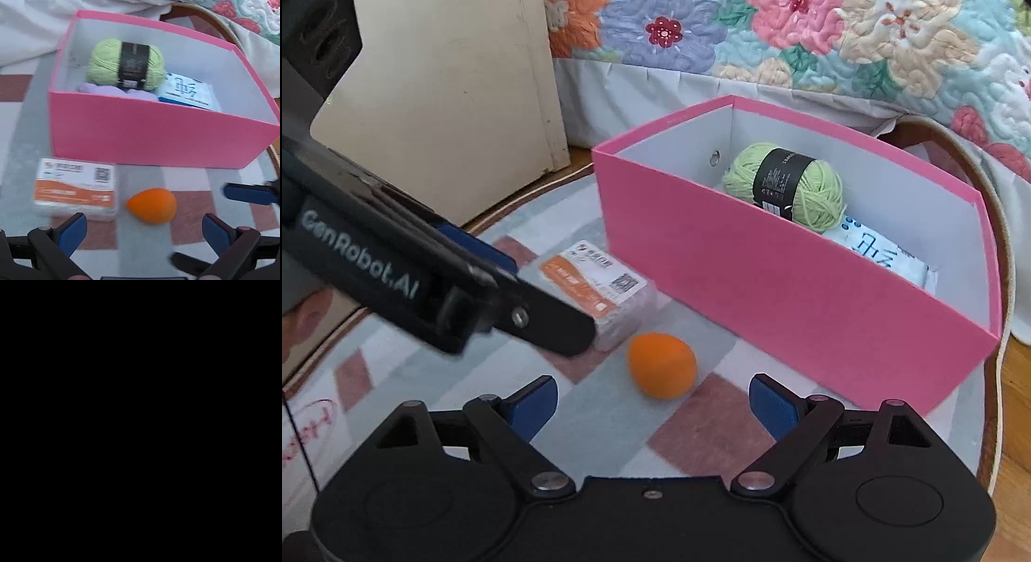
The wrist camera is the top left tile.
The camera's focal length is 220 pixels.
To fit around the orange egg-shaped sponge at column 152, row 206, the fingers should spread 5.3 centimeters.
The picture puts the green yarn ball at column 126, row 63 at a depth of 29.3 centimeters.
